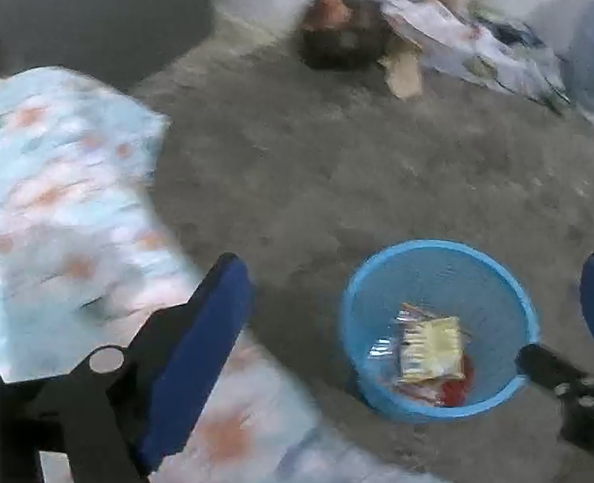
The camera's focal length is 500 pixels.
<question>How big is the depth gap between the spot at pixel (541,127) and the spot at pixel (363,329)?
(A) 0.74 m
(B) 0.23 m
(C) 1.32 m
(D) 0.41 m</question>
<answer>(D) 0.41 m</answer>
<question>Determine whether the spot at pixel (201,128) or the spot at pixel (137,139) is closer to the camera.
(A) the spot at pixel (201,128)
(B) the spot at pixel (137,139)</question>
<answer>(B) the spot at pixel (137,139)</answer>
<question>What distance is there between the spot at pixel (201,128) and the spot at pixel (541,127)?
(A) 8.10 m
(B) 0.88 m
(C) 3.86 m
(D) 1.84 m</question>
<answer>(B) 0.88 m</answer>
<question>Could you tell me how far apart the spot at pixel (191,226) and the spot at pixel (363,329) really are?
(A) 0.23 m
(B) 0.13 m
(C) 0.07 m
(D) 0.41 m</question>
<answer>(D) 0.41 m</answer>
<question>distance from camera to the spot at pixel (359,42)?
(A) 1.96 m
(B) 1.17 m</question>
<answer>(B) 1.17 m</answer>
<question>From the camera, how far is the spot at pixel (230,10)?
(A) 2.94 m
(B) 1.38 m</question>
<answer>(B) 1.38 m</answer>
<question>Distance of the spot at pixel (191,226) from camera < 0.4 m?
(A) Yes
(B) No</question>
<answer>(B) No</answer>
